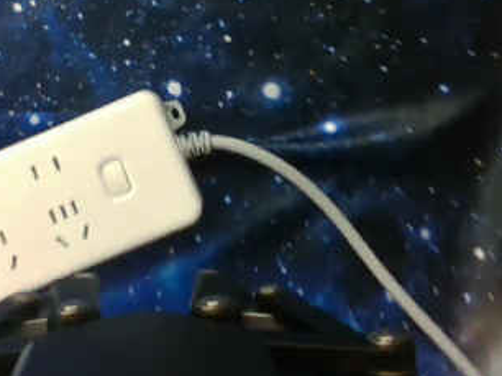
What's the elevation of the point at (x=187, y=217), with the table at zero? Roughly 0.021 meters
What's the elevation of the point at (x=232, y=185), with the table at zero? Roughly 0.000 meters
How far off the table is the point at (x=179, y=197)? Roughly 0.022 meters
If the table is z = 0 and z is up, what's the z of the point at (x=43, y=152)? Roughly 0.028 meters
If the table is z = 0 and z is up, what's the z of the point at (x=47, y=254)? Roughly 0.025 meters
